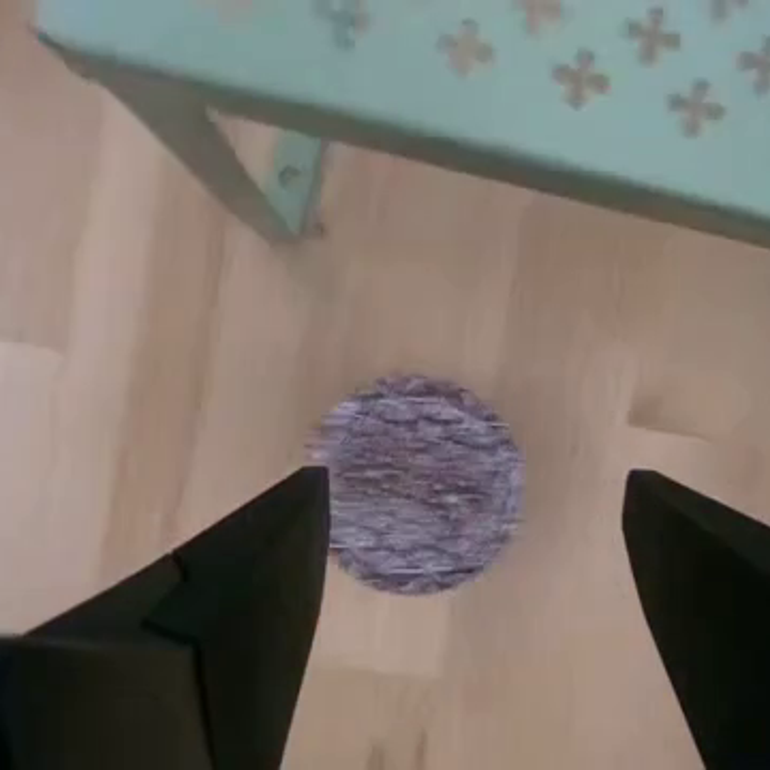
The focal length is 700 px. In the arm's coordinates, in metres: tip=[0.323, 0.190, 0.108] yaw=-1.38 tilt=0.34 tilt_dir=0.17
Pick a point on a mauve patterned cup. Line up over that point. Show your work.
Mauve patterned cup: at (416, 450)
Spot straight below the gripper: (456, 449)
Offset right in the image ≈ -0.011 m
Offset up in the image ≈ 0.000 m
Image right, in the arm's axes = (cos(yaw), sin(yaw)) = (cos(-1.38), sin(-1.38)) = (0.190, -0.982)
Image up, in the arm's axes = (-sin(yaw), cos(yaw)) = (0.982, 0.190)
Move = offset right × image right + offset up × image up = -0.011 × (0.190, -0.982) + 0.000 × (0.982, 0.190) = (-0.002, 0.011) m
New position = tip + move = (0.323, 0.190) + (-0.002, 0.011) = (0.321, 0.201) m
Distance to move = √((-0.002)² + 0.011²) = 0.011 m
Lined up to begin with (within 0.02 m)? 0.011 < 0.02, so yes
